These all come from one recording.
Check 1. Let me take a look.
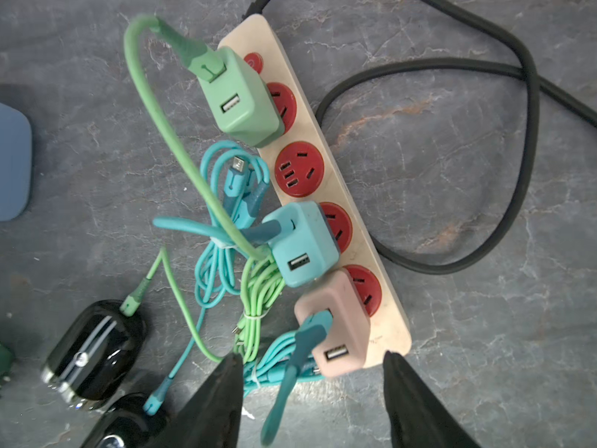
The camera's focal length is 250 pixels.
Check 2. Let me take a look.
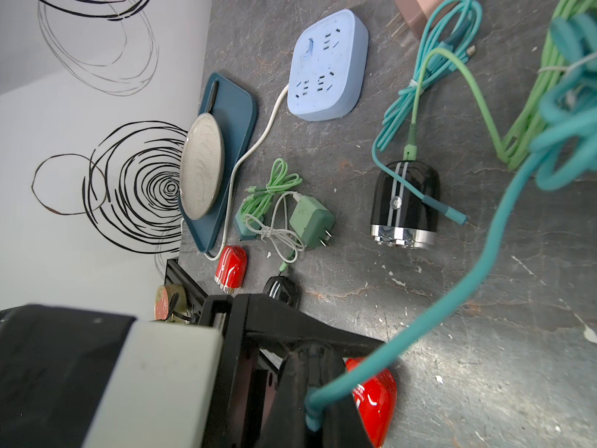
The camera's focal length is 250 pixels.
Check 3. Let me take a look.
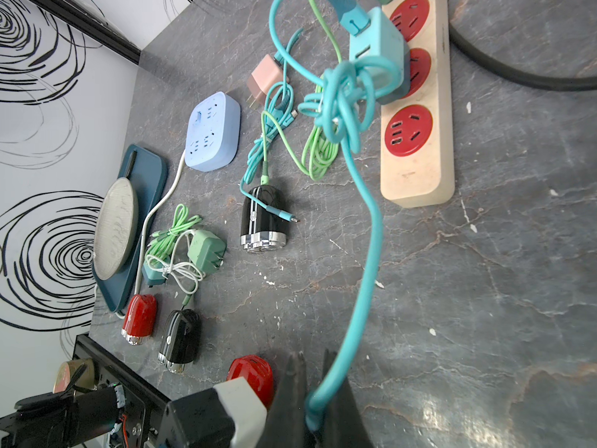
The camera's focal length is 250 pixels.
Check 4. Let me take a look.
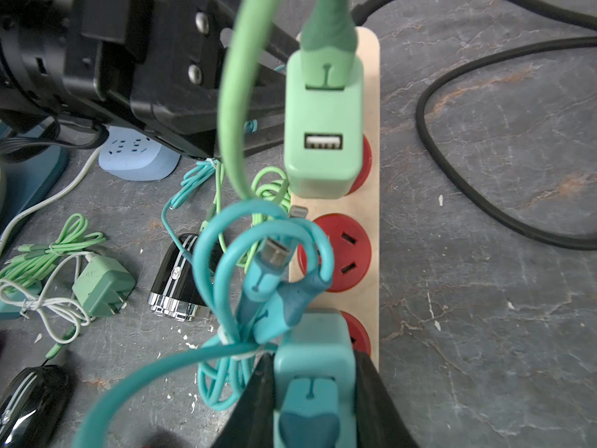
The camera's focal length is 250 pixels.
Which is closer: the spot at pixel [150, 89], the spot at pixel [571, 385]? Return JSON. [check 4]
{"value": "spot at pixel [150, 89]"}
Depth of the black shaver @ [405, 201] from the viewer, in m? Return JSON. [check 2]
{"value_m": 0.199}
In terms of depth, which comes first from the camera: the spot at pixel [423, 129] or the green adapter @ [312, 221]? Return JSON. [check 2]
{"value": "spot at pixel [423, 129]"}
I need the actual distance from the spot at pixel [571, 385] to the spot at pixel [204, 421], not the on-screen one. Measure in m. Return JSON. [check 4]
{"value_m": 0.255}
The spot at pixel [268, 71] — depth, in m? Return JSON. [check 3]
{"value_m": 0.314}
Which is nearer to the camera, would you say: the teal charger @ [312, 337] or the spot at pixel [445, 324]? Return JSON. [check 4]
{"value": "teal charger @ [312, 337]"}
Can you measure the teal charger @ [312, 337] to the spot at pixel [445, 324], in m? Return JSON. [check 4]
{"value_m": 0.135}
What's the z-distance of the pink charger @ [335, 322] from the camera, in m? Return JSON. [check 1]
{"value_m": 0.124}
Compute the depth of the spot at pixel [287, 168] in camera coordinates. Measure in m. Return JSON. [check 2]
{"value_m": 0.339}
